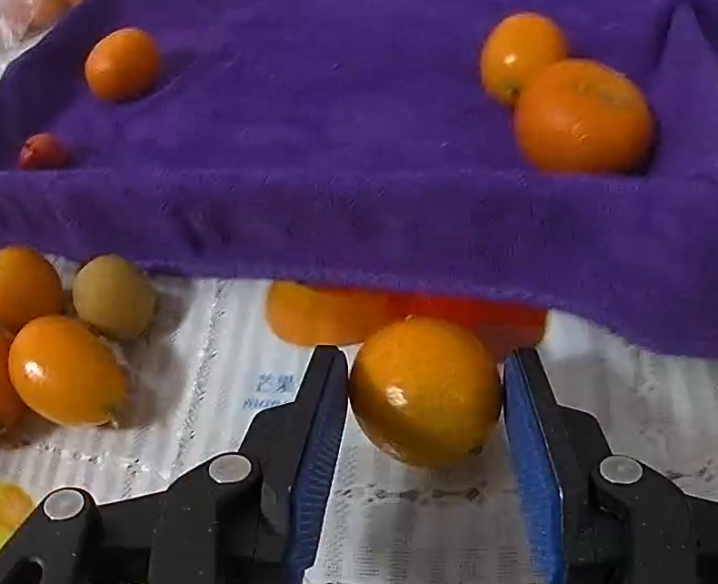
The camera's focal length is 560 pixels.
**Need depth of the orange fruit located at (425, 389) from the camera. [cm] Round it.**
10

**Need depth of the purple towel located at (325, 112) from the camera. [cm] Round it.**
21

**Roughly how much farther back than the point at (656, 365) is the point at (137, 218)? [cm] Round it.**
4

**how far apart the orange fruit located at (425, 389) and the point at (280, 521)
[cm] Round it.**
4

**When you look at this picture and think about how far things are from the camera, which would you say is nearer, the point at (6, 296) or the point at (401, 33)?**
point at (6, 296)

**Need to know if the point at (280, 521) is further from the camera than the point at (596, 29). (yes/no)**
no

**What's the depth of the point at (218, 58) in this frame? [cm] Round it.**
25

